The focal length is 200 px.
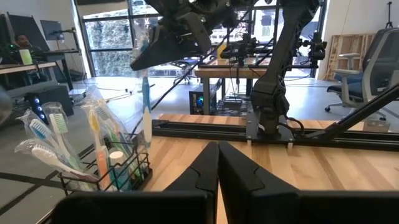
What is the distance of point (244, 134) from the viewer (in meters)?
0.581

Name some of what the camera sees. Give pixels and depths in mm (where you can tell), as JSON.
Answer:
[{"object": "black wire caddy", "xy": [109, 169]}, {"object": "handle", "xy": [147, 121], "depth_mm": 336}]

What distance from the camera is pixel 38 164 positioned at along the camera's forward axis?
6.712 ft

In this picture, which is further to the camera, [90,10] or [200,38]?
[90,10]

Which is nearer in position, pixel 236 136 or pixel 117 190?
pixel 117 190

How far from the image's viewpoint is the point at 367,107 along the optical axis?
0.475 m

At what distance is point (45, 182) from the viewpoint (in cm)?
175.5

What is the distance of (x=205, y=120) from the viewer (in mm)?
717

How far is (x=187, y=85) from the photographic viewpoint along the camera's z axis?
180.29 inches

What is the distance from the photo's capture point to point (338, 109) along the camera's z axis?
282.4 centimetres

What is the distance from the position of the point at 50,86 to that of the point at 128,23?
90.01 inches

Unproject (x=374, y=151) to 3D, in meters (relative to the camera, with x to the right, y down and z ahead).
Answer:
(0.435, 0.093, 0.500)

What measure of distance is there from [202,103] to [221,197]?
7.057 ft

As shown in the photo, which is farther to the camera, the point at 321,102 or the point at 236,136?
the point at 321,102

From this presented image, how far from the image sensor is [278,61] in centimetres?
52.1

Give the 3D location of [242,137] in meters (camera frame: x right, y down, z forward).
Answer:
(0.118, 0.066, 0.571)

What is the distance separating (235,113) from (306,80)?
2.269 metres

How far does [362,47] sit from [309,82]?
3.310 feet
